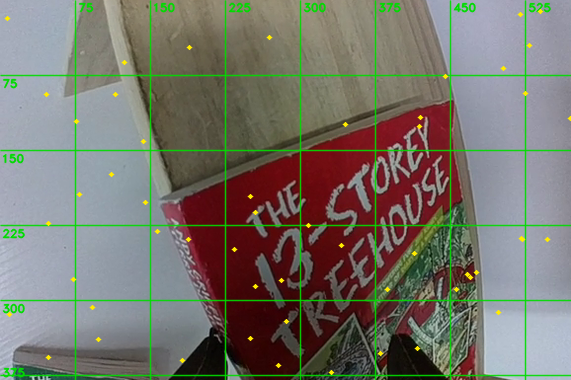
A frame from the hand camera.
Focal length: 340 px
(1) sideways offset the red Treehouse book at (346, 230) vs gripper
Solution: right by 1.3 cm
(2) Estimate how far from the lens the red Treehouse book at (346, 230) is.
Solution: 10.5 cm
